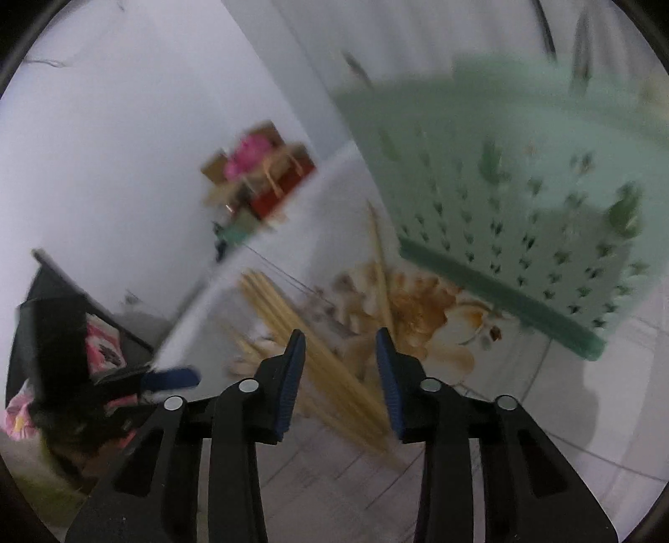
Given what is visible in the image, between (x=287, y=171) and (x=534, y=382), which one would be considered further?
(x=287, y=171)

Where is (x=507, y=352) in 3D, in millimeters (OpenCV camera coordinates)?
(89, 42, 113)

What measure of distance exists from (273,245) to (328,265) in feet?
0.295

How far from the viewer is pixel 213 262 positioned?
1.350 meters

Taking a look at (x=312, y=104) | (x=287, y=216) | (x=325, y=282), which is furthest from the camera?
(x=312, y=104)

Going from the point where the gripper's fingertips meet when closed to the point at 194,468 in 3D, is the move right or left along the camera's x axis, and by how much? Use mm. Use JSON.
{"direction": "left", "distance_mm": 43}

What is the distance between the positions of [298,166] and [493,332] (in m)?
1.120

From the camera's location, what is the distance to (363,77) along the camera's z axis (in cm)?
77.8

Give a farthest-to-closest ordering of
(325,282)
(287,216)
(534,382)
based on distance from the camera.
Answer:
(287,216), (325,282), (534,382)

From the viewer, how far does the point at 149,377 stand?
160 mm

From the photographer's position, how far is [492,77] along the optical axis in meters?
0.039

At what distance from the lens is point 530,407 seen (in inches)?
3.53

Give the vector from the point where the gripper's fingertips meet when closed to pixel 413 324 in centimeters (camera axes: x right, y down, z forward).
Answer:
(4.3, -0.6, 2.2)

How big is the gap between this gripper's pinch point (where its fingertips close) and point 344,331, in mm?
41

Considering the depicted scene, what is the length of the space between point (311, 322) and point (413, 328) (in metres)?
0.075

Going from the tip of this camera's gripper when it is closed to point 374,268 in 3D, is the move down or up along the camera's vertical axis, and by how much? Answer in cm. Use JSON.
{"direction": "up", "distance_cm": 4.2}

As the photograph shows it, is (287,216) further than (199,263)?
No

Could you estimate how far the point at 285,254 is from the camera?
0.255m

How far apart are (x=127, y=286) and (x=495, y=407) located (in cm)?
162.9

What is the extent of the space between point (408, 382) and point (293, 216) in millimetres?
255

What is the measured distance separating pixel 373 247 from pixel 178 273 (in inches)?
58.25

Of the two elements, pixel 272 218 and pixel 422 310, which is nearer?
pixel 422 310

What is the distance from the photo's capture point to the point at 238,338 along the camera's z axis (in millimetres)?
210

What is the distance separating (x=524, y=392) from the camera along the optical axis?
0.315ft

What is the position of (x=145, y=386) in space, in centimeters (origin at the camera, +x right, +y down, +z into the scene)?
(-16.8, 9.6, 15.7)

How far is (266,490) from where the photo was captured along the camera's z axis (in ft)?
0.382

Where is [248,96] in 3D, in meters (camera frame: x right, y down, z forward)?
(-0.427, -0.820, 0.918)
